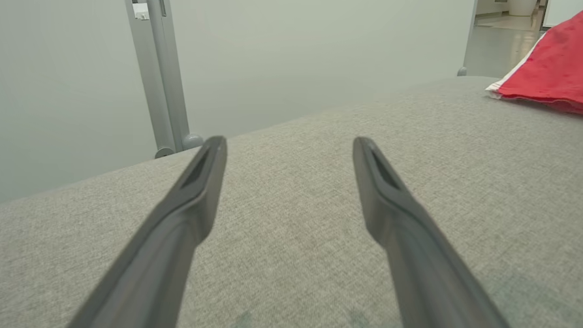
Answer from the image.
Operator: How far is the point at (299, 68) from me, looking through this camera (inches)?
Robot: Approximately 28.1 inches.
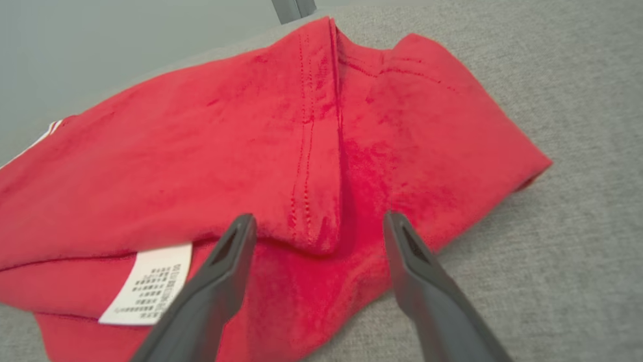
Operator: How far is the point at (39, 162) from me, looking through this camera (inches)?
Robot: Approximately 7.1 inches.
